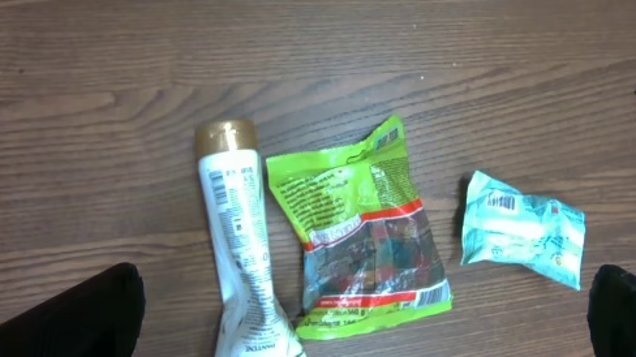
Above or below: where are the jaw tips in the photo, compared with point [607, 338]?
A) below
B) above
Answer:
B
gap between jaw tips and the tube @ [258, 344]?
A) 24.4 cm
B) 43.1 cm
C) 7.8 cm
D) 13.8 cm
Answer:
A
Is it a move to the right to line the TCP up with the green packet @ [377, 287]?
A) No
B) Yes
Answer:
B
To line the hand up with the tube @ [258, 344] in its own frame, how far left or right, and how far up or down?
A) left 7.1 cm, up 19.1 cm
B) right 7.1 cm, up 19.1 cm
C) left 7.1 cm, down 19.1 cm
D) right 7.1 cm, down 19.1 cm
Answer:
C
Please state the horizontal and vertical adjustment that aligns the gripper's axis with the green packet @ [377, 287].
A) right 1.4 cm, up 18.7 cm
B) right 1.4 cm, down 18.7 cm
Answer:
B
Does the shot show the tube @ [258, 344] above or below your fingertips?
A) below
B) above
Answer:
A
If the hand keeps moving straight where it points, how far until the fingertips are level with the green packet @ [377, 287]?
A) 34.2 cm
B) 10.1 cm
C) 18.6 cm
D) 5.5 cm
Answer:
C
